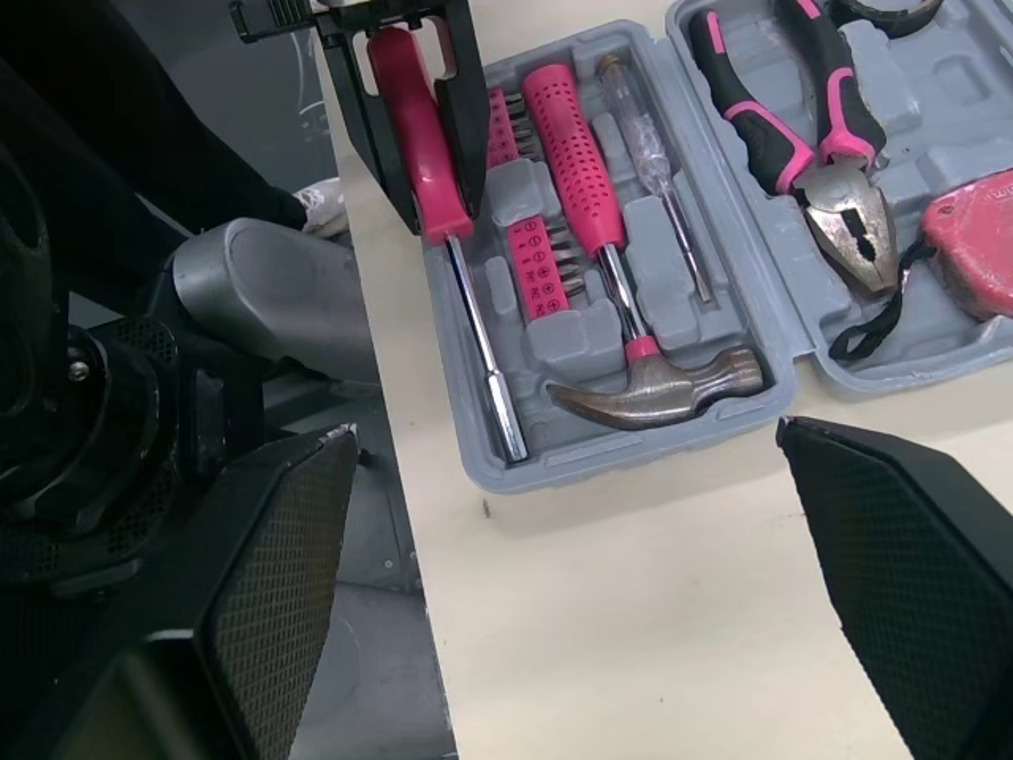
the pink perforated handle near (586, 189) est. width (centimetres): 2
